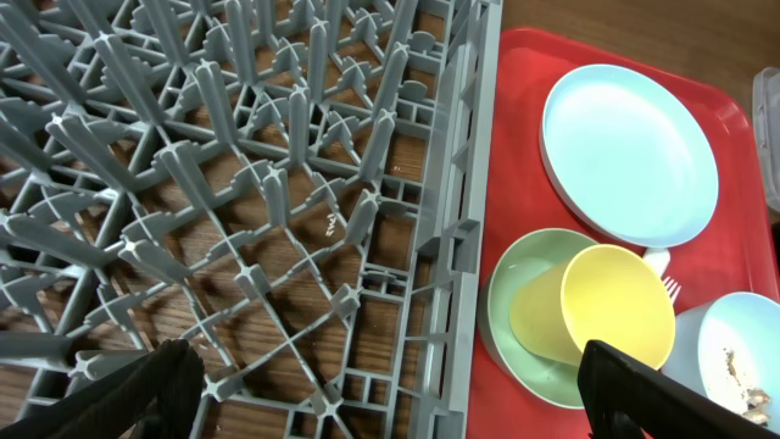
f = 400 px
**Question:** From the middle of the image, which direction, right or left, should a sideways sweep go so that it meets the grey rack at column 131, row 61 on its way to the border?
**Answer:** left

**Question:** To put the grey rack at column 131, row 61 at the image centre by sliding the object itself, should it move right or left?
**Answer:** right

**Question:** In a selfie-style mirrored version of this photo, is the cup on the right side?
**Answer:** no

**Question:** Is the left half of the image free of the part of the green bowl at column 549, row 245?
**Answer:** yes

